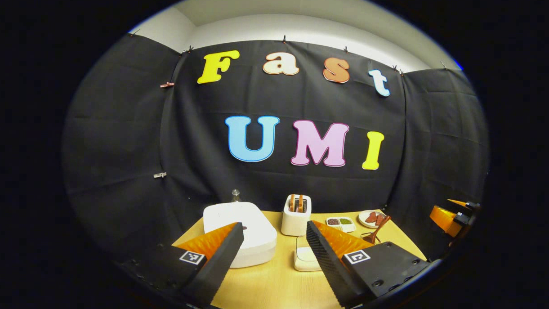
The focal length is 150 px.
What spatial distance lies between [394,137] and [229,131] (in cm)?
111.9

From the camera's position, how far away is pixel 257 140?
0.851m

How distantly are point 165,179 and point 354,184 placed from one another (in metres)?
1.286

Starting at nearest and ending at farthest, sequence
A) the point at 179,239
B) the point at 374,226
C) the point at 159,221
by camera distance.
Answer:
the point at 179,239
the point at 374,226
the point at 159,221

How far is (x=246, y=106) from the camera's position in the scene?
2.714 ft

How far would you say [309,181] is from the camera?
839mm

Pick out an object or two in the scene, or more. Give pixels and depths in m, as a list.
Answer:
- white rice cooker (249,238): 0.350 m
- small plate (371,218): 0.614 m
- white toaster (296,213): 0.556 m
- rice container (306,259): 0.390 m

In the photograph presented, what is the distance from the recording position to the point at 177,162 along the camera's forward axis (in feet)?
2.748

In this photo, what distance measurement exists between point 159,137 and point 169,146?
109mm

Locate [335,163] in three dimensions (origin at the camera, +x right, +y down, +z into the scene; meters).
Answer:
(0.364, 0.059, 0.809)

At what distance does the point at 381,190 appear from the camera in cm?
77.1

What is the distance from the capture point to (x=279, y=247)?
50.5 centimetres

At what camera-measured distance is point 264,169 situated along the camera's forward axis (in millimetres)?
858

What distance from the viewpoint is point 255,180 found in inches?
34.03

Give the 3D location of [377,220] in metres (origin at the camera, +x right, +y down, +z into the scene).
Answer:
(0.583, 0.408, 0.569)

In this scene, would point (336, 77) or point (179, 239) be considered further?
point (336, 77)

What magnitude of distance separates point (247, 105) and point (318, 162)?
1.891 feet

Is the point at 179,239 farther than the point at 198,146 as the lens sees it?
No
